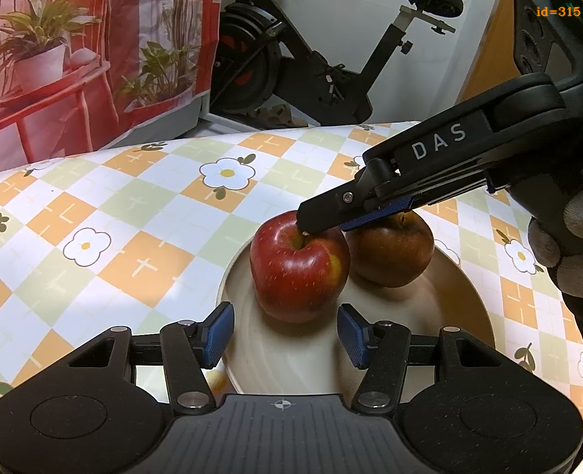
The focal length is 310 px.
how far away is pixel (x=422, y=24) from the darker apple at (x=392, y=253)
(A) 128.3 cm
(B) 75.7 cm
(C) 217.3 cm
A
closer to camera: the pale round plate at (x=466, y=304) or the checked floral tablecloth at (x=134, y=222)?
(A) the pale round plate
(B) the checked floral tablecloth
A
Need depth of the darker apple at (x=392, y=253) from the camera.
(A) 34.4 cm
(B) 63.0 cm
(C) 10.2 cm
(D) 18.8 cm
D
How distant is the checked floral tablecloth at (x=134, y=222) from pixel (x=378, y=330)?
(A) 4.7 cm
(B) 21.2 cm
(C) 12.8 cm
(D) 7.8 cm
B
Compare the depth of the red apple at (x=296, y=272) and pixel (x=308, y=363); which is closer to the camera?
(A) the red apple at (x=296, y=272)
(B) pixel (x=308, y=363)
A
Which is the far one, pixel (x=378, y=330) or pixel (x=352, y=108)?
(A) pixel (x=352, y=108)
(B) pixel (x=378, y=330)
A
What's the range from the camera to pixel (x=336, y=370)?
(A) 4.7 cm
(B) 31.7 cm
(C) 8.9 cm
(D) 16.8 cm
D
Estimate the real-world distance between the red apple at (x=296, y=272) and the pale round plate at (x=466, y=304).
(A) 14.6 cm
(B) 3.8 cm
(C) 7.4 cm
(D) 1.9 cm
A
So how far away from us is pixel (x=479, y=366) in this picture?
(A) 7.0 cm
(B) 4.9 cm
A
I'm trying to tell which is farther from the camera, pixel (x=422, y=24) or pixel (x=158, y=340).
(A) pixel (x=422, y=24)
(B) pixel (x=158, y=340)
A
